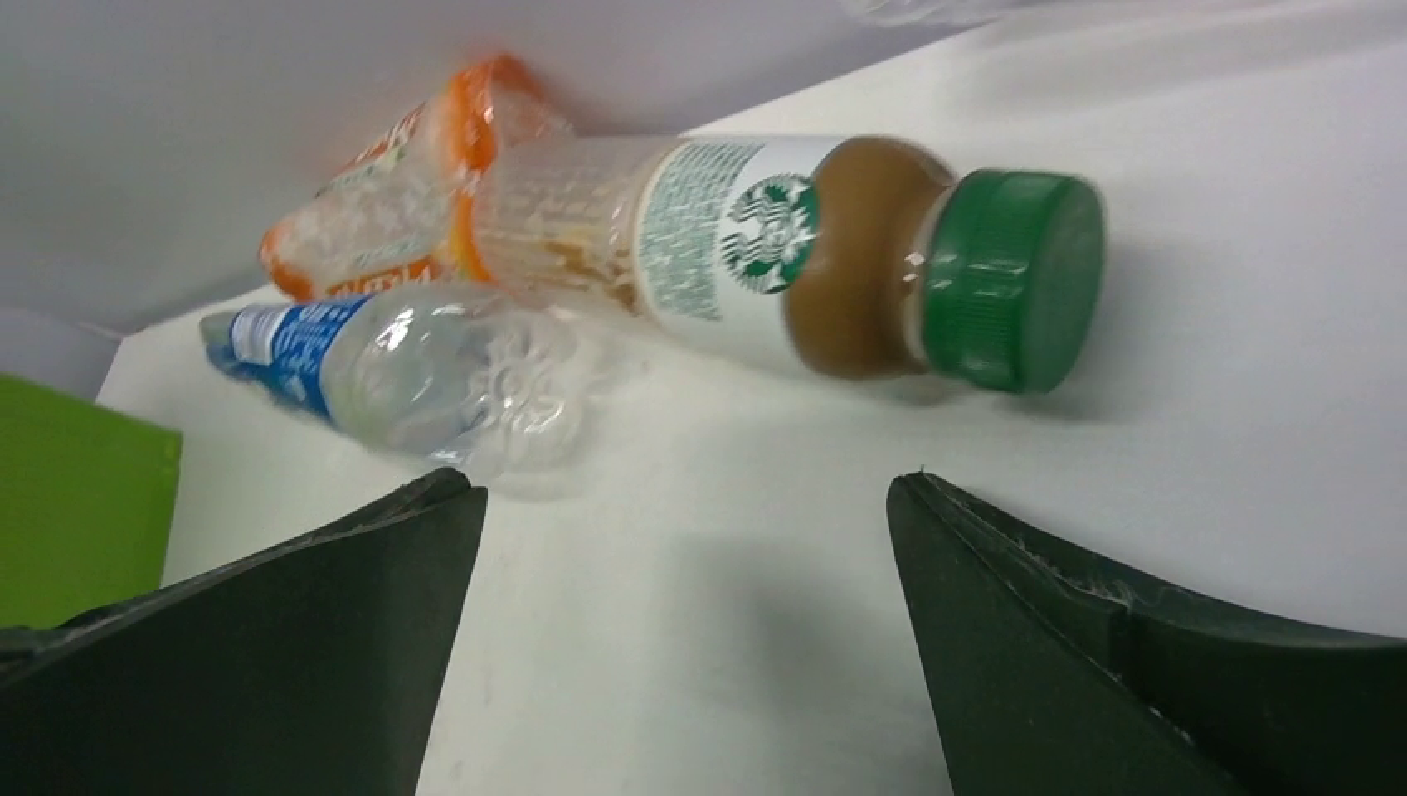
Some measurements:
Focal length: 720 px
[request] I'm about to grab the bottle near (837, 264). How wide is it? [meters]
[reply] 0.048
[request] How far is the bottle near (837, 264) from where the picture was taken? [meters]
[reply] 0.131
